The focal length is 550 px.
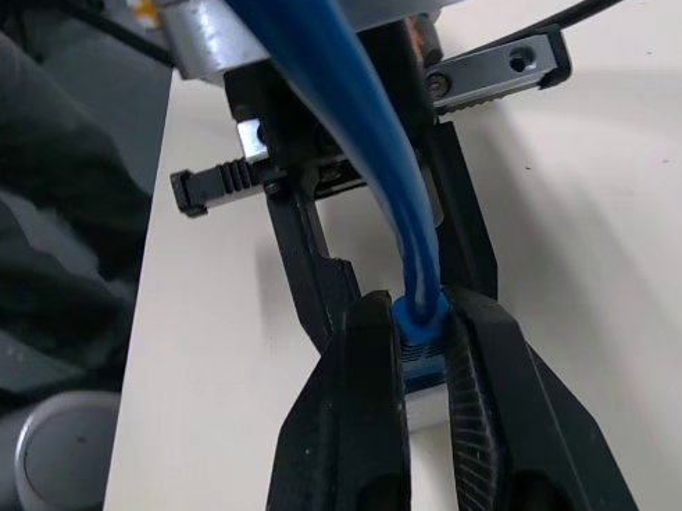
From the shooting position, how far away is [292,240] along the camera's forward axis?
131 mm

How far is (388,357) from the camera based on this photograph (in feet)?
0.237

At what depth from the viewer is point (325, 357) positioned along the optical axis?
0.076 metres

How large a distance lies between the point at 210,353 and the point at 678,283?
0.153 m

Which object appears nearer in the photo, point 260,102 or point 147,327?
point 260,102

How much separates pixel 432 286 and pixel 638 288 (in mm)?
110

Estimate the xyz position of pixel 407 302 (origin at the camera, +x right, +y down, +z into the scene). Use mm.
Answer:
(11, 7, 86)

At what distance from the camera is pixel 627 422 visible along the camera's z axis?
0.470 feet

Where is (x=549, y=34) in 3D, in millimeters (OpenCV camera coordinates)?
(46, -49, 119)

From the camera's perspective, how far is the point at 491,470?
62 mm

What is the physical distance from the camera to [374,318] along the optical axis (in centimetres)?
7.9

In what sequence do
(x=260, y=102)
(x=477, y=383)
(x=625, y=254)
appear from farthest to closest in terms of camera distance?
(x=625, y=254) > (x=260, y=102) > (x=477, y=383)

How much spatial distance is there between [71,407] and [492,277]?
0.893 ft

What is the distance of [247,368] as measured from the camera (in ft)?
0.609

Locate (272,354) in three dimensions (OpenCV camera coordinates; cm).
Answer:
(-2.3, 3.3, 18.5)

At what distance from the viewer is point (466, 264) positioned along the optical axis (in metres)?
0.125

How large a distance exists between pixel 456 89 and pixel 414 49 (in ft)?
0.047

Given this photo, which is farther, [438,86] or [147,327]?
[147,327]

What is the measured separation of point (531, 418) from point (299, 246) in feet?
0.253

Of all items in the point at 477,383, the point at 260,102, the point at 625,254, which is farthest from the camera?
the point at 625,254

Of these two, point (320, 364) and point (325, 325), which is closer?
point (320, 364)

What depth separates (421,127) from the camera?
122 millimetres
